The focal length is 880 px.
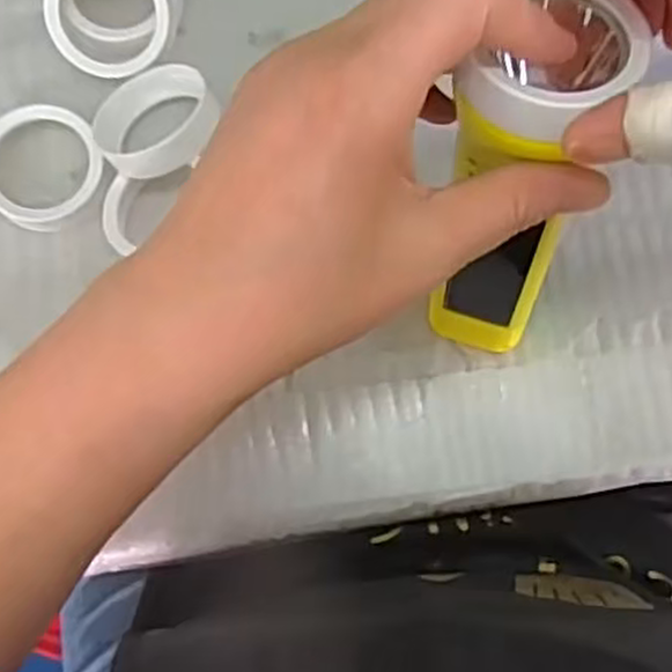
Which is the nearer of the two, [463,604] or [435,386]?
[463,604]

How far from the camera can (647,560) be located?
0.500 meters

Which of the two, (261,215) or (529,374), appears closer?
(261,215)

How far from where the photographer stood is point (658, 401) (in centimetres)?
37.7

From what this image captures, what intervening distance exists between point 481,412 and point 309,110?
7.79 inches

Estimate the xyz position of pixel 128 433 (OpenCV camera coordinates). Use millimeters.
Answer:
(-54, 26, 240)

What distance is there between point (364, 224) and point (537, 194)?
0.180 feet

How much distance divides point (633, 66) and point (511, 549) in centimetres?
25.7

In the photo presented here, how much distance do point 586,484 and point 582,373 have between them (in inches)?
1.91

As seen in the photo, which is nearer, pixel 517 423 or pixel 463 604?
pixel 463 604

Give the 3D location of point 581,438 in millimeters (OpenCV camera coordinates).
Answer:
(107, 45, 378)

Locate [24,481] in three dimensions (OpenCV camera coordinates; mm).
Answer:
(-83, 39, 246)

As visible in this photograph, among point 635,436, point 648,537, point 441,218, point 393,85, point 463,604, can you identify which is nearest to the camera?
point 393,85

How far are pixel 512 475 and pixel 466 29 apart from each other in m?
0.220

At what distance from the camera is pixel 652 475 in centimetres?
37.3

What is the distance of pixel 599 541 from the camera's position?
512mm

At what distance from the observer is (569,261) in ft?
1.278

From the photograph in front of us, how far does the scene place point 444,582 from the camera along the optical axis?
330 millimetres

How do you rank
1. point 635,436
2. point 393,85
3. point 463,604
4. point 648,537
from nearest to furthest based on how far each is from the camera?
point 393,85 < point 463,604 < point 635,436 < point 648,537

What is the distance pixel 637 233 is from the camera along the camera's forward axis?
1.275 feet

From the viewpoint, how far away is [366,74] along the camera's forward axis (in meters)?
0.211

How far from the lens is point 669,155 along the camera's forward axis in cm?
21.6

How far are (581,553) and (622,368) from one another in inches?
4.11
